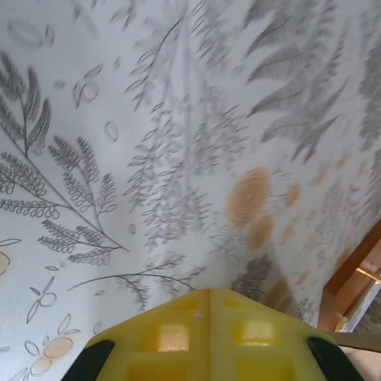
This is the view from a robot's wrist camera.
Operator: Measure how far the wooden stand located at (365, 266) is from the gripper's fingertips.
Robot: Distance is 44.5 cm.
